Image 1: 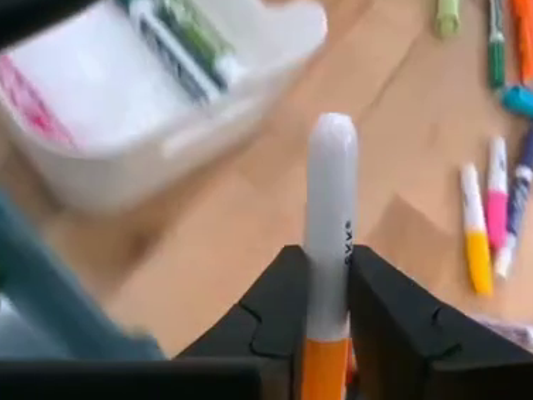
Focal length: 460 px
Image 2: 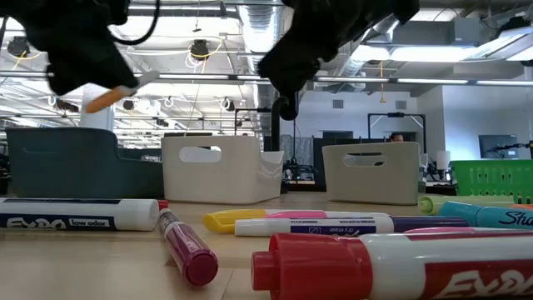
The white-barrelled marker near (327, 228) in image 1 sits 3.8 inches from the camera.
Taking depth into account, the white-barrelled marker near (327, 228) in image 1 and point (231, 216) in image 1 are 5.7 inches apart.
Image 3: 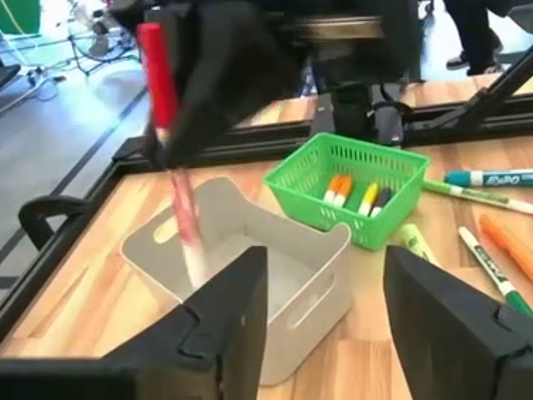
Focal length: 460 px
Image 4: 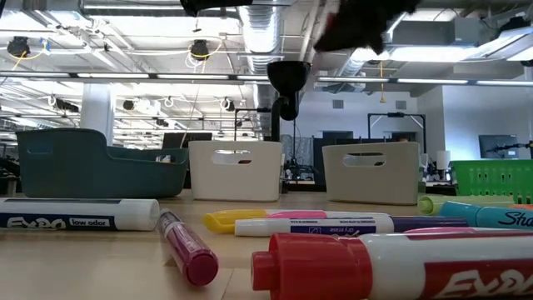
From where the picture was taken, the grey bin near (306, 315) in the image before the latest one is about 14.1 inches away.
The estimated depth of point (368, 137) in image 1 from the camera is 11.4 inches.
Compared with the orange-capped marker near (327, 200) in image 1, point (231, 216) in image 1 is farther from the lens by 5.6 inches.
